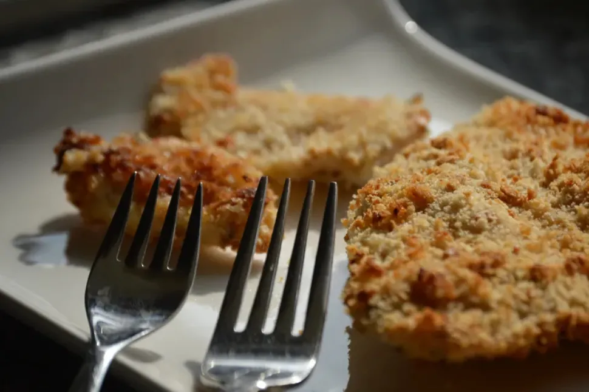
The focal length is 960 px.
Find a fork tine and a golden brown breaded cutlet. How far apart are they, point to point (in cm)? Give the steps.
Fork tine: pixel (322, 269), depth: about 25.5 cm
Golden brown breaded cutlet: pixel (283, 122), depth: about 33.6 cm
Gap across the image: about 4.7 cm
Depth gap = 33.6 - 25.5 = 8.1 cm
Total distance = sqrt(gap across the image^2 + depth gap^2) = sqrt(4.7^2 + 8.1^2) = 9.4 cm
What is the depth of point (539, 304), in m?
0.24
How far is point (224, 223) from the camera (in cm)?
28.3
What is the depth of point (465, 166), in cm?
28.2
